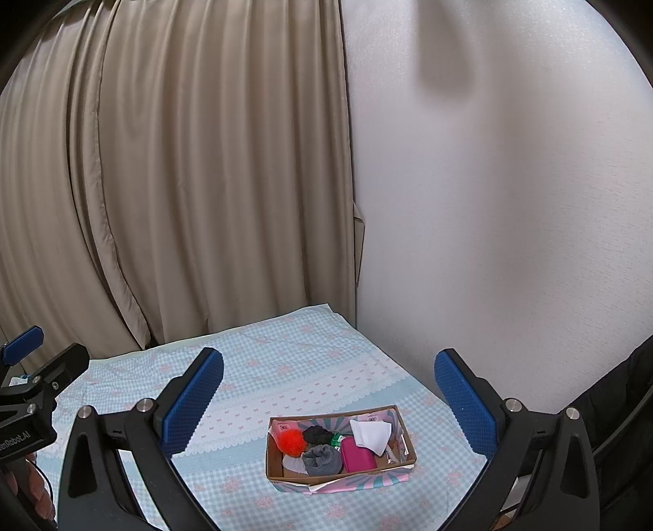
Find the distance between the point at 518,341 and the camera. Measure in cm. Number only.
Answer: 50.9
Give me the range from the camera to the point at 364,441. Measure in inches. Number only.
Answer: 18.4
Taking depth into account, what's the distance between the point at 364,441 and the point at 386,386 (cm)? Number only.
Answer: 28.4
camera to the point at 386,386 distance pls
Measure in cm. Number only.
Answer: 72.9
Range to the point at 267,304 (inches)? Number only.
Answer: 44.7
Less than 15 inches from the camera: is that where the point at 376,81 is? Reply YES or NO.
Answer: NO
